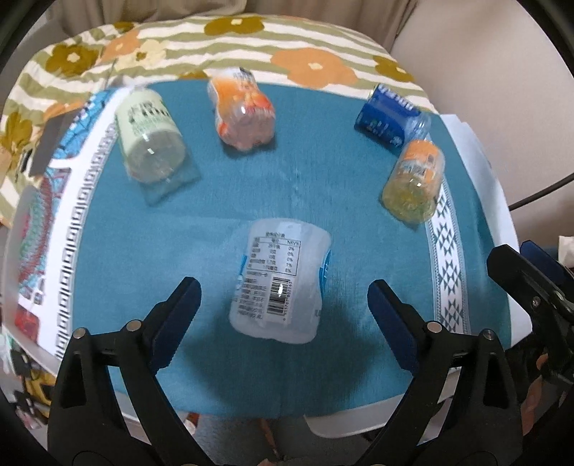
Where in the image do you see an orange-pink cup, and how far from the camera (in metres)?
(244, 111), 0.176 metres

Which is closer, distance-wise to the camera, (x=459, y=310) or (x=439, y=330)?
(x=439, y=330)

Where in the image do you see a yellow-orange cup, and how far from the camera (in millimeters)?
(416,179), 177 millimeters

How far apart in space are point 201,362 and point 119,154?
240mm

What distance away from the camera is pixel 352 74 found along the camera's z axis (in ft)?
2.04

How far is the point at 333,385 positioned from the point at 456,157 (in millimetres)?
386

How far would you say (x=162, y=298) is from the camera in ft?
0.52

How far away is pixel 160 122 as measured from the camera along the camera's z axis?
156 millimetres

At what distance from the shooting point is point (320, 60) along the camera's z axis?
62.1cm

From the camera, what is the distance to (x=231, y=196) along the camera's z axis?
0.20 metres

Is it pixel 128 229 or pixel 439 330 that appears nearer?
pixel 439 330

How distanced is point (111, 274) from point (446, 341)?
0.805ft

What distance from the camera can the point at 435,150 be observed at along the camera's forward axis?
0.639 feet

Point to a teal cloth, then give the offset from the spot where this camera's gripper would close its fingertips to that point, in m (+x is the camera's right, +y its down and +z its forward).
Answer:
(222, 201), offset (-0.058, -0.052, 0.069)

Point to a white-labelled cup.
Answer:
[282,281]

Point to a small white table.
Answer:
[341, 423]

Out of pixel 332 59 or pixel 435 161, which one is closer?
pixel 435 161

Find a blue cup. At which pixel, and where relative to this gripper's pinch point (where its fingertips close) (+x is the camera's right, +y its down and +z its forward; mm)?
(391,117), offset (124, -156, 87)

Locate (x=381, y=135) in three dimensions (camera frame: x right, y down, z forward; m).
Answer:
(0.123, -0.109, 0.252)

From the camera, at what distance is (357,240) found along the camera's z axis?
0.21m

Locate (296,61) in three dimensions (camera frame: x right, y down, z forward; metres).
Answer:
(0.037, -0.529, 0.600)

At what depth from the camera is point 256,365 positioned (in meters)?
0.15

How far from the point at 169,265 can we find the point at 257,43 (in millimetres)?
813
